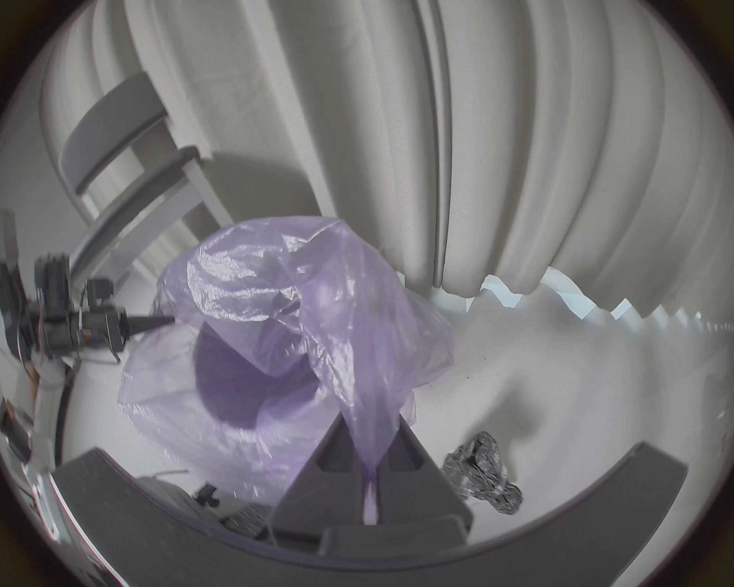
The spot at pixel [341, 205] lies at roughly 328mm from the camera.
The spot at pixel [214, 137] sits 248mm from the camera.
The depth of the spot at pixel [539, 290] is 412mm.
